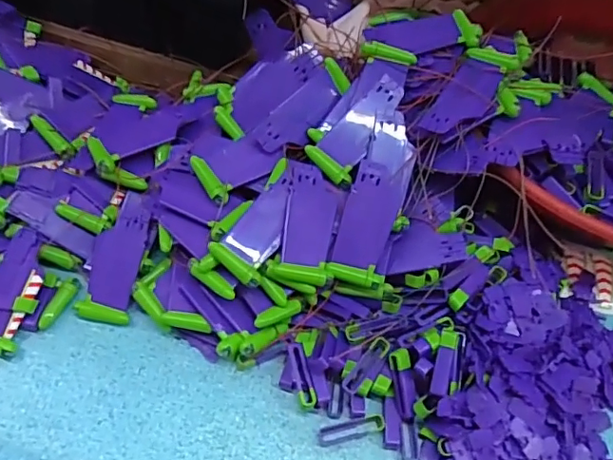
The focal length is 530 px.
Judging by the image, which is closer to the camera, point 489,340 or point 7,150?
point 489,340

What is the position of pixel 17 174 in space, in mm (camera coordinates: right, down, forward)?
(-224, -43, 415)

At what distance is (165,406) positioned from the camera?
378 millimetres

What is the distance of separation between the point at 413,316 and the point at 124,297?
21.8 centimetres

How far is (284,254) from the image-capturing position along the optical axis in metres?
0.380

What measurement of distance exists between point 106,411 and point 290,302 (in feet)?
0.486

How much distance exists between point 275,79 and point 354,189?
11.5 cm

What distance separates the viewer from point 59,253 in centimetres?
41.8

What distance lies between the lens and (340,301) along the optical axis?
405 millimetres

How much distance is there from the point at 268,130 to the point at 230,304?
0.443 ft

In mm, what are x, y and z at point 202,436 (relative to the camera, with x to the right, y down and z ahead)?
(-72, 143, 369)

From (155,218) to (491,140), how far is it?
261mm

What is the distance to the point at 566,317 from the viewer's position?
0.399 meters

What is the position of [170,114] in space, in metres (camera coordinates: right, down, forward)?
(-0.115, -0.098, 0.452)

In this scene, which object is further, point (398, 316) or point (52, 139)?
point (52, 139)

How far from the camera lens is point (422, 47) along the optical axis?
0.433 metres

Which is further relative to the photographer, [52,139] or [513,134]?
[52,139]

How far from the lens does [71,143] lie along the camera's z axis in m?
0.443

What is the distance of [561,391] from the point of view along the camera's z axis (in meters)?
0.369

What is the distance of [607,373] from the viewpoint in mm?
395

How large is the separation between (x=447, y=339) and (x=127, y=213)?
26.0 cm
